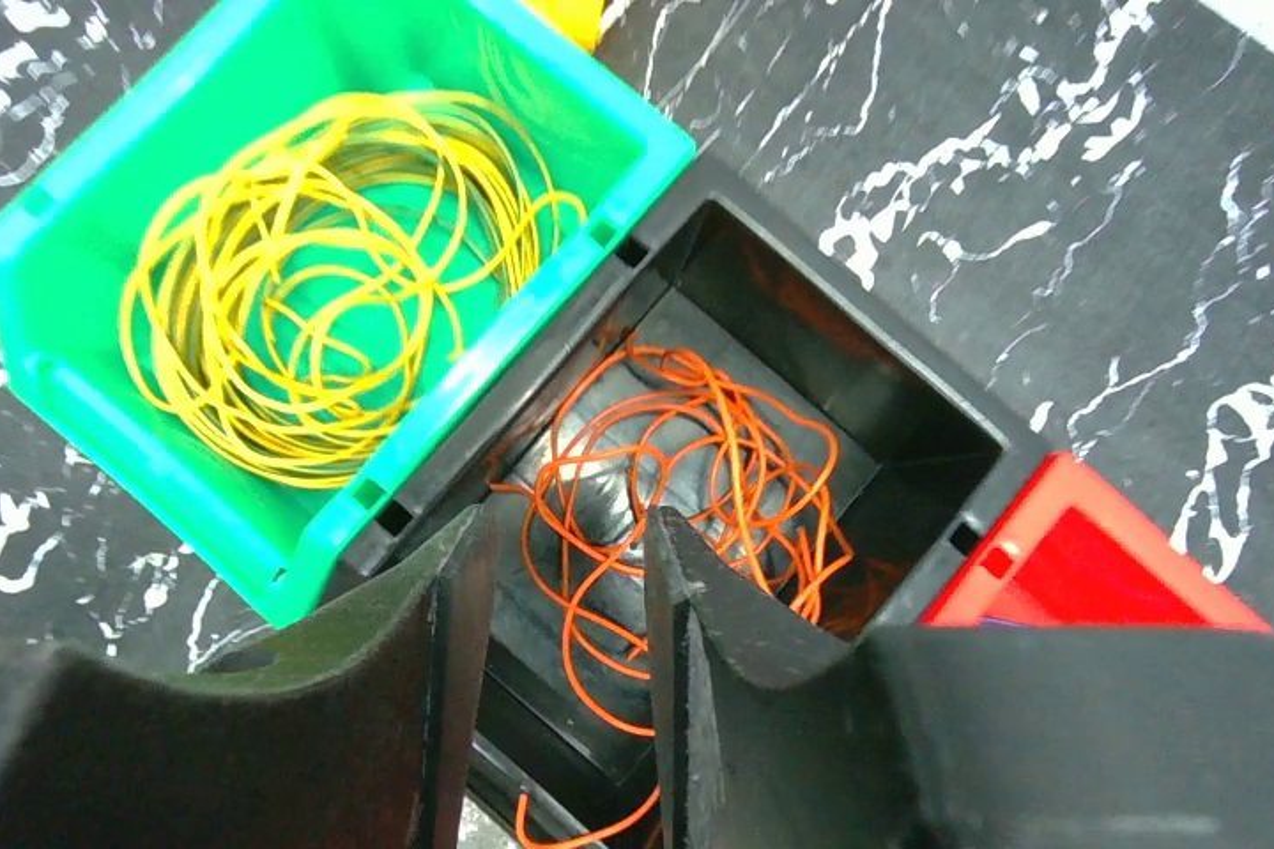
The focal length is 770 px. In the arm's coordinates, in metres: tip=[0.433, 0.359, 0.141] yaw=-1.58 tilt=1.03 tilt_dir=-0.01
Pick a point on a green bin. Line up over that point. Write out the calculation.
Green bin: at (275, 53)
Spot straight below the gripper: (576, 535)
Gap right in the image ≈ -0.084 m
Gap up in the image ≈ 0.132 m
Image right, in the arm's axes = (cos(yaw), sin(yaw)) = (cos(-1.58), sin(-1.58)) = (-0.009, -1.000)
Image up, in the arm's axes = (-sin(yaw), cos(yaw)) = (1.000, -0.009)
Move = gap right × image right + gap up × image up = -0.084 × (-0.009, -1.000) + 0.132 × (1.000, -0.009) = (0.133, 0.083) m
Goal = tip + move = (0.433, 0.359) + (0.133, 0.083) = (0.566, 0.442) m
Length of the move = √(0.133² + 0.083²) = 0.157 m
Lined up already (within 0.02 m)? 0.157 ≥ 0.02, so no
